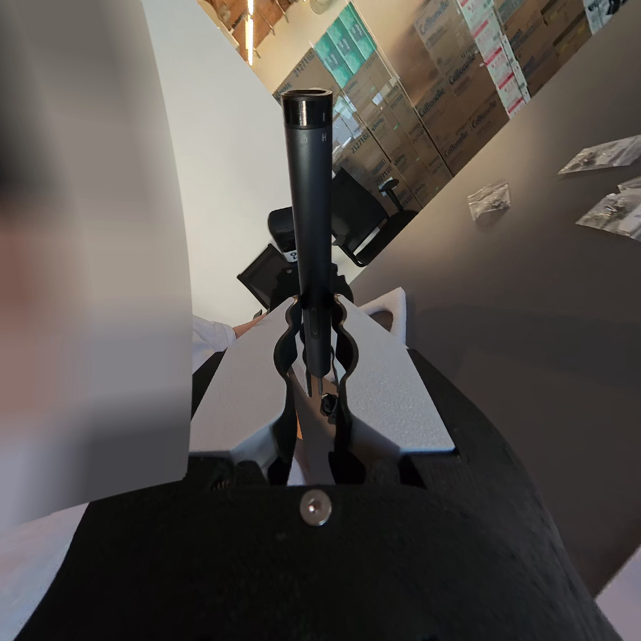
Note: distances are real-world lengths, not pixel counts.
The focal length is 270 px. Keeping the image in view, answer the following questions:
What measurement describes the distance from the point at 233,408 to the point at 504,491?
2.58 inches

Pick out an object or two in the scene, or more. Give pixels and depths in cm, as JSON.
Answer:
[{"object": "slim black electric screwdriver", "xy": [308, 208], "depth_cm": 10.4}]

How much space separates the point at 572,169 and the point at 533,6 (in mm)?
3461

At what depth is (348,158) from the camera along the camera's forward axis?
234.9cm

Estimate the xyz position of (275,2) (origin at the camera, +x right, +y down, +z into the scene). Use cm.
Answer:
(-72.7, -515.2, 435.2)

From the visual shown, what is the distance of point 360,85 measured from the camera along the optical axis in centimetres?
217.0

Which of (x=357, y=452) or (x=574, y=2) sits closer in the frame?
(x=357, y=452)

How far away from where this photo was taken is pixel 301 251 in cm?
11.9

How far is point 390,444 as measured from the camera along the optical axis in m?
0.07

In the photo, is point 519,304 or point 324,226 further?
point 519,304

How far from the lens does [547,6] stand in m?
2.26

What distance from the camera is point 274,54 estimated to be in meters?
4.69

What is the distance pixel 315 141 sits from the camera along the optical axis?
0.09 m

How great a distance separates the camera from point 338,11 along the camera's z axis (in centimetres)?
457.0

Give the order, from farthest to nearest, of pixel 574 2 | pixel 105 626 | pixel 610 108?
pixel 574 2, pixel 610 108, pixel 105 626

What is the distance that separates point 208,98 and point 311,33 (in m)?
4.45

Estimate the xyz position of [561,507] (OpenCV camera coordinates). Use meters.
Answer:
(0.134, 0.104, 0.149)

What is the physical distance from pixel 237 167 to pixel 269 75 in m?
4.15
